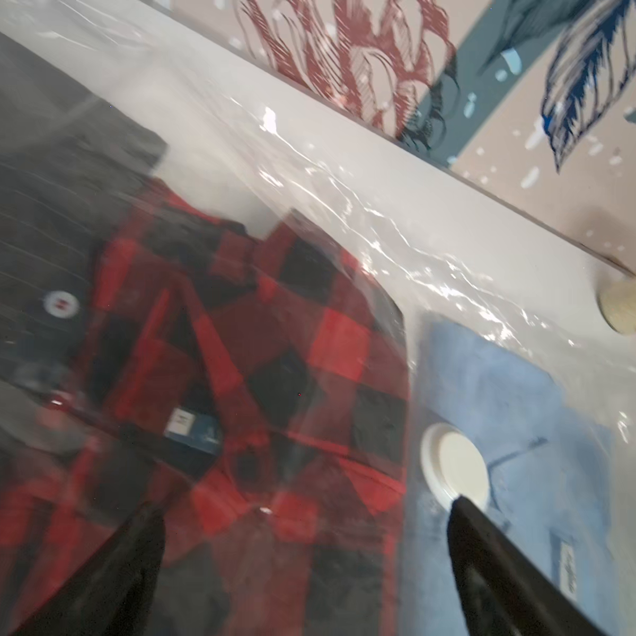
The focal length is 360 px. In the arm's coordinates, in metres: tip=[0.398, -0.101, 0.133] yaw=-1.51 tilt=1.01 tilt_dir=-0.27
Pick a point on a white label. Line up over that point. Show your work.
White label: at (179, 422)
Spot straight below the gripper: (214, 507)
Gap right in the picture ~ -0.021 m
Gap up in the picture ~ 0.035 m
Picture right, in the arm's axes = (cos(yaw), sin(yaw)) = (cos(-1.51), sin(-1.51)) = (0.061, -0.998)
Picture up, in the arm's axes = (-sin(yaw), cos(yaw)) = (0.998, 0.061)
Move = gap right * picture right + gap up * picture up = -0.021 * (0.061, -0.998) + 0.035 * (0.998, 0.061) = (0.034, 0.023) m
Goal = tip + move = (0.398, -0.101) + (0.034, 0.023) = (0.432, -0.078) m
Length of the move = sqrt(0.034**2 + 0.023**2) = 0.041 m
Already lined up (within 0.02 m)? 0.041 >= 0.02, so no
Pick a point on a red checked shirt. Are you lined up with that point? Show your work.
Red checked shirt: at (194, 356)
Spot straight below the gripper: (214, 507)
Gap right in the picture ~ -0.018 m
Gap up in the picture ~ 0.067 m
Picture right, in the arm's axes = (cos(yaw), sin(yaw)) = (cos(-1.51), sin(-1.51)) = (0.061, -0.998)
Picture up, in the arm's axes = (-sin(yaw), cos(yaw)) = (0.998, 0.061)
Move = gap right * picture right + gap up * picture up = -0.018 * (0.061, -0.998) + 0.067 * (0.998, 0.061) = (0.066, 0.022) m
Goal = tip + move = (0.398, -0.101) + (0.066, 0.022) = (0.464, -0.079) m
Length of the move = sqrt(0.066**2 + 0.022**2) = 0.070 m
Lined up (within 0.02 m)? 0.070 >= 0.02, so no
